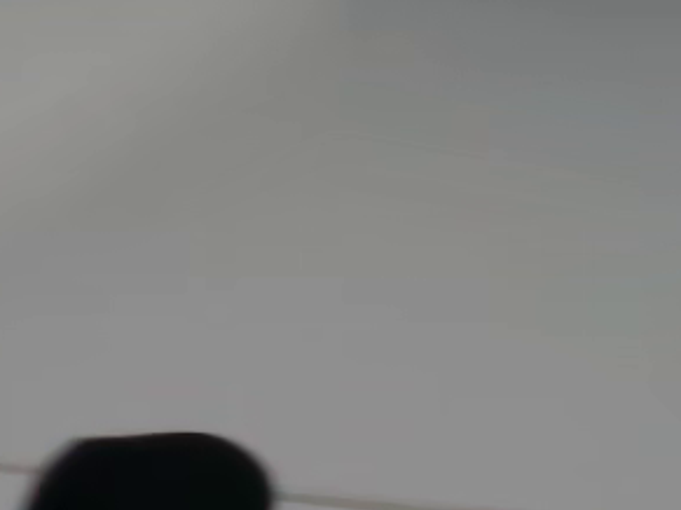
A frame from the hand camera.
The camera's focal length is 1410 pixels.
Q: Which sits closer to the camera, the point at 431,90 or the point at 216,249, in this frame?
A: The point at 216,249.
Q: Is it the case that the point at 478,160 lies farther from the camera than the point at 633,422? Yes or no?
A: Yes.
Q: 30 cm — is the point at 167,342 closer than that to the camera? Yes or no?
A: No.
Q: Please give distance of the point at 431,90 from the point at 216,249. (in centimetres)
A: 20.4 cm.
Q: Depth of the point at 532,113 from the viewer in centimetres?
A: 66.7 cm.
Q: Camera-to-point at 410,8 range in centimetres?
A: 88.6 cm.
